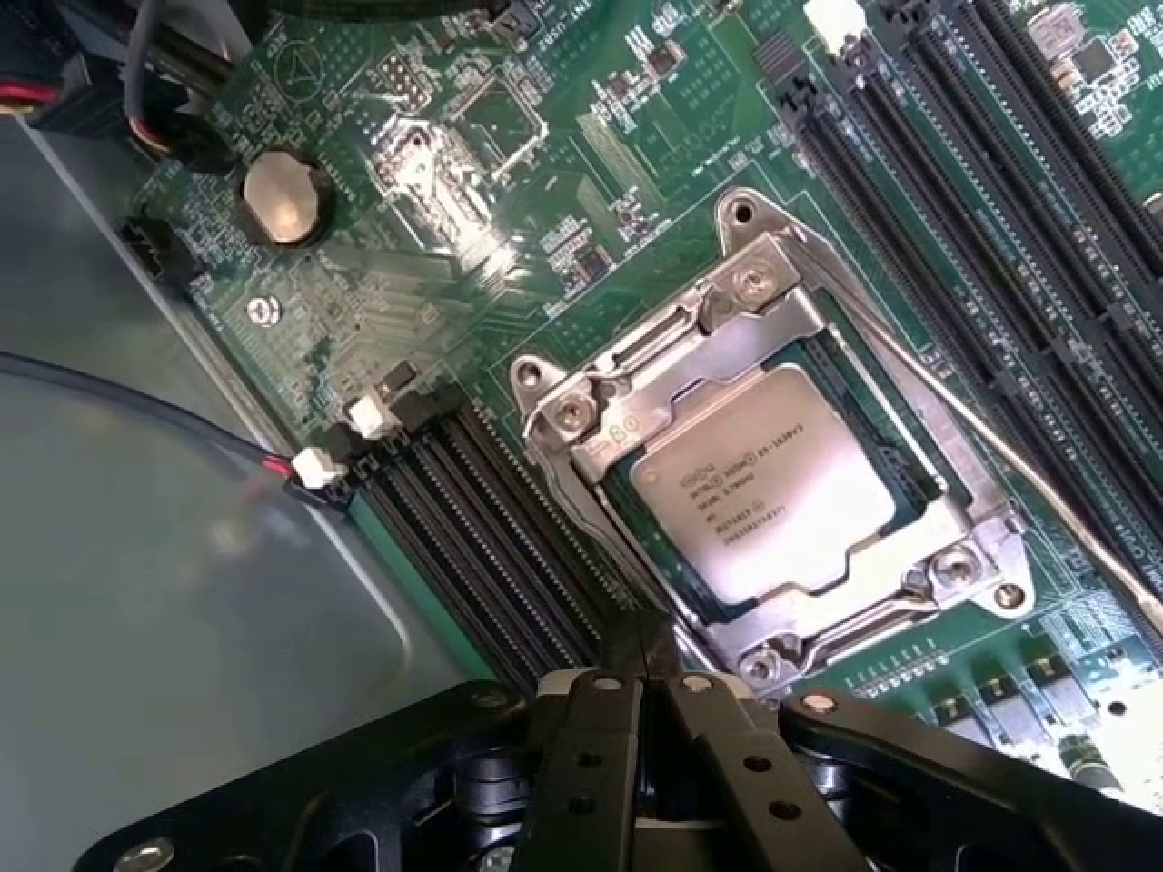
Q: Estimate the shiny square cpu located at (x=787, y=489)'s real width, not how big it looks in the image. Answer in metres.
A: 0.044 metres
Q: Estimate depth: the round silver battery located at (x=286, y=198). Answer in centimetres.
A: 16.2 centimetres
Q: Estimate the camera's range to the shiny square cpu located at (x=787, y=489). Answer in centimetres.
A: 14.5 centimetres
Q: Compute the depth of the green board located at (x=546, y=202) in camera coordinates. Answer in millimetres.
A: 152 millimetres
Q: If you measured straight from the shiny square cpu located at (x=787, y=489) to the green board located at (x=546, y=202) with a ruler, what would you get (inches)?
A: 3.1 inches
